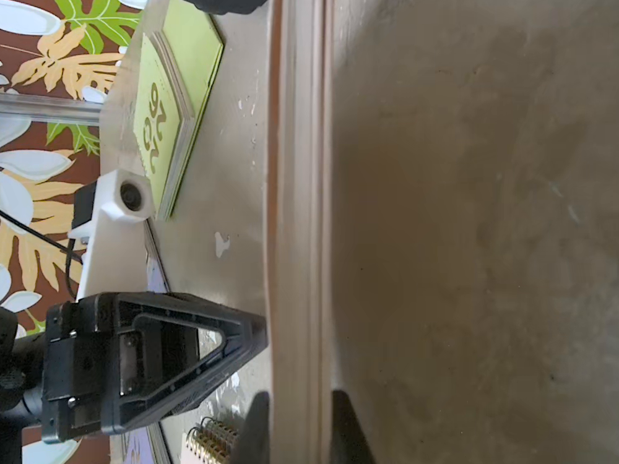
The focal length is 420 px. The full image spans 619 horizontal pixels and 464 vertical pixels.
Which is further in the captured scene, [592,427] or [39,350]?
[39,350]

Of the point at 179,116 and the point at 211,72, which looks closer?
the point at 211,72

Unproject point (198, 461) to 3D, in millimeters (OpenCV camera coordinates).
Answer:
(-85, 159, 333)

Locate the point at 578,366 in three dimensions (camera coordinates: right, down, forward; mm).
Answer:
(83, 38, 137)

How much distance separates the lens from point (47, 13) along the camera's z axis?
1.903 feet

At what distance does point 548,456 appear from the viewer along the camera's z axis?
0.15 metres

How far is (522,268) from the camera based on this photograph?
148 millimetres

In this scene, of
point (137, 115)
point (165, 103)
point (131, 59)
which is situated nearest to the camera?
point (165, 103)

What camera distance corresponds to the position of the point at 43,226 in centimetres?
81.8

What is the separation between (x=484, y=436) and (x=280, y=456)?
0.12 metres

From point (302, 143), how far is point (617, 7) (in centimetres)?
11.0

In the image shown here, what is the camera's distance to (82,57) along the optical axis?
0.70 metres

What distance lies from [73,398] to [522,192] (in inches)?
9.45

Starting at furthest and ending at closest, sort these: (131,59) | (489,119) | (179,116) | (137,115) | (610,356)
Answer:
(131,59), (137,115), (179,116), (489,119), (610,356)

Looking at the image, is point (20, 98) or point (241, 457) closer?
point (241, 457)

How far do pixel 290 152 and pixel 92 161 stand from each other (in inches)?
37.33

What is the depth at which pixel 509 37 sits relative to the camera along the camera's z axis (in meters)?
0.14

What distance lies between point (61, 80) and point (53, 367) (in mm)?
713

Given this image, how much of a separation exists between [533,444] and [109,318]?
20.8 cm

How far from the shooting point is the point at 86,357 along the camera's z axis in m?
0.24

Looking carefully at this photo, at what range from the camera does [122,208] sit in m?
0.28

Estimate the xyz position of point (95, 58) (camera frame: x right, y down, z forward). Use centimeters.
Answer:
(-39.0, -29.5, 71.3)

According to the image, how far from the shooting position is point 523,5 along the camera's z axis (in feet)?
0.45
